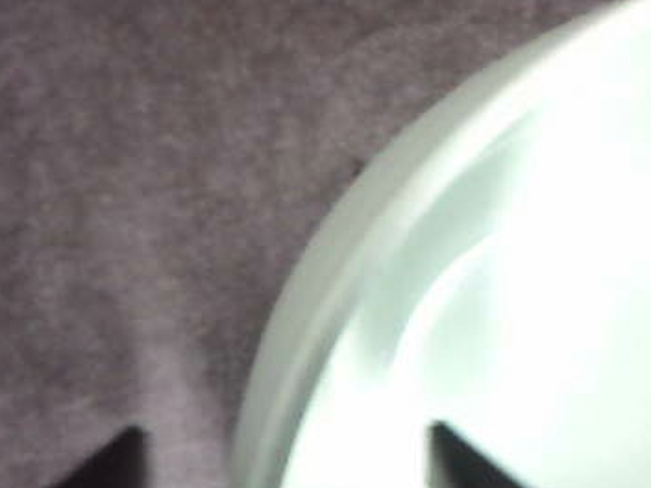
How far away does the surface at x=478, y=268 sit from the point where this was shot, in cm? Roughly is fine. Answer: ~14 cm
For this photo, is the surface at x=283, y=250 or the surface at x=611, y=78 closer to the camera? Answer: the surface at x=611, y=78
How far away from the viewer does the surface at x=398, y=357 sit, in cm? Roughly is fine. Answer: ~14 cm
